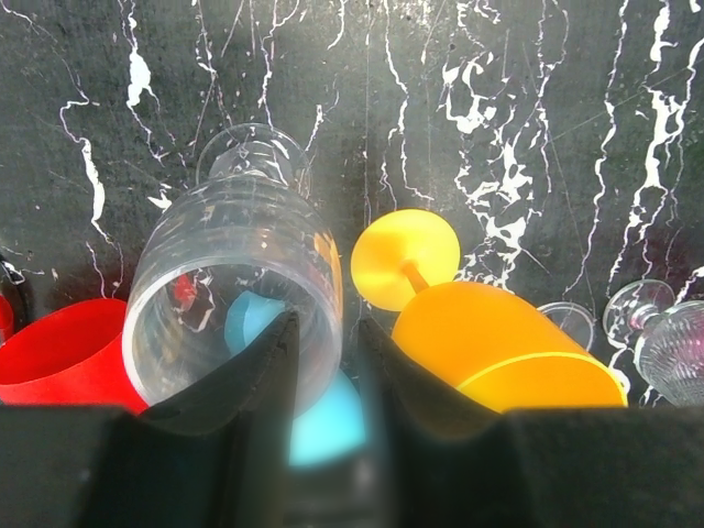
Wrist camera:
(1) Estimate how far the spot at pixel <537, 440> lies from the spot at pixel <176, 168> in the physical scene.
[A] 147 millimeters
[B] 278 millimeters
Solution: B
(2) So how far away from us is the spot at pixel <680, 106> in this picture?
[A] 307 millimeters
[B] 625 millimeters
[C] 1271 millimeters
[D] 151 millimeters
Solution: A
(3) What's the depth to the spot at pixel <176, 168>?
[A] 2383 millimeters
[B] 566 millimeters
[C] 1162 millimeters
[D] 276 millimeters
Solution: D
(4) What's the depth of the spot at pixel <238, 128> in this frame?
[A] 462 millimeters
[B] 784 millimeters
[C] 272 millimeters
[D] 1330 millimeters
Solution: C
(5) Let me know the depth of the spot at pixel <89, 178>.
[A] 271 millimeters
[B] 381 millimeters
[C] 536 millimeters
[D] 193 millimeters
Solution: A
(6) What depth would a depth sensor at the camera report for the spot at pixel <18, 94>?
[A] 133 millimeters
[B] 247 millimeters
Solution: B
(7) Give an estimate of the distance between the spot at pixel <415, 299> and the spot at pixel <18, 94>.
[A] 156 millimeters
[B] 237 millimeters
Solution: B
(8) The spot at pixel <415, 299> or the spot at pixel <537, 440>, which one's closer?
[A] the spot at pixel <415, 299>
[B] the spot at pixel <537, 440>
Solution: B
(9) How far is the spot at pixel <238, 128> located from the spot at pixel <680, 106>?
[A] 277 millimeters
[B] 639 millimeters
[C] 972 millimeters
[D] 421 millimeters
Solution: A
